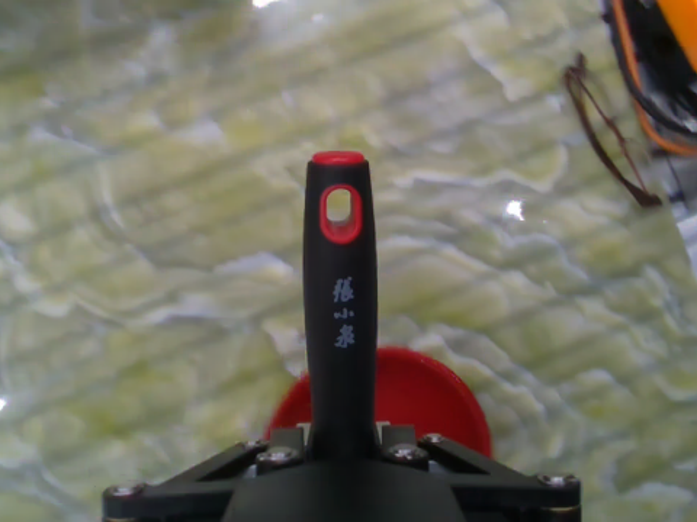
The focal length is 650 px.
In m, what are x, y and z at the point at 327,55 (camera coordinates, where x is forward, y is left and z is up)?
(0.515, 0.017, 0.161)

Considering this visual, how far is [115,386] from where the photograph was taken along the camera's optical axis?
495mm

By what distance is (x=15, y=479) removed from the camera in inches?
19.18

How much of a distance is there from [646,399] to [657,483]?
0.07 metres

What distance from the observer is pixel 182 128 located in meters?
0.50

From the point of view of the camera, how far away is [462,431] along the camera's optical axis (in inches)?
18.72

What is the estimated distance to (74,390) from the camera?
0.49 m

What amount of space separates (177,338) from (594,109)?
377 millimetres

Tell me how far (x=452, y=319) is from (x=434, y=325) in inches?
0.58

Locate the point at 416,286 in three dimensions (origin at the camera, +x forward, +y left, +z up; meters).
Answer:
(0.515, -0.053, -0.020)

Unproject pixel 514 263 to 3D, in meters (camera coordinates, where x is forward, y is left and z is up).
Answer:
(0.522, -0.133, -0.002)

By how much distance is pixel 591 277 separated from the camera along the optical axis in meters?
0.53

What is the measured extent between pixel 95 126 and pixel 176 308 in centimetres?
15.0

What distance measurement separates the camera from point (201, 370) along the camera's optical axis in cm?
50.0

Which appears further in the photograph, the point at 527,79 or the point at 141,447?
the point at 527,79

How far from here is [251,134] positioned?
20.02 inches

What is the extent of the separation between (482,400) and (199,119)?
31.1 cm

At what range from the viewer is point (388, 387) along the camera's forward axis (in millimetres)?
498

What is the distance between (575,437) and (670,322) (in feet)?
0.40
